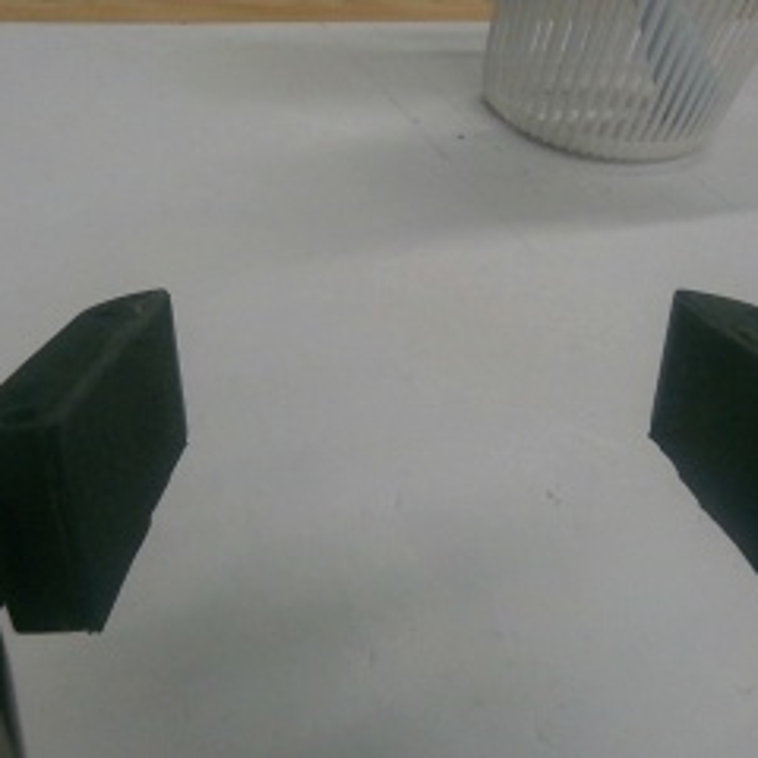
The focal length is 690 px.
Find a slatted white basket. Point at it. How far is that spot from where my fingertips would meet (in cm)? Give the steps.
Where the fingertips would meet: pixel (416, 349), depth ≈ 10.8 cm
Slatted white basket: pixel (614, 74), depth ≈ 29.6 cm
Ahead = object depth - fingertip depth = 29.6 - 10.8 = 18.8 cm
Right of the fingertips ≈ 9.4 cm
Down from the fingertips ≈ -12.8 cm
Straight-line distance = sqrt(ahead^2 + right^2 + down^2) = sqrt(18.8^2 + 9.4^2 + (-12.8)^2) = 24.6 cm
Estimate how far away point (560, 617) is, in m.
0.162
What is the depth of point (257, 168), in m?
0.277
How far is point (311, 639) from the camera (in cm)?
14.9
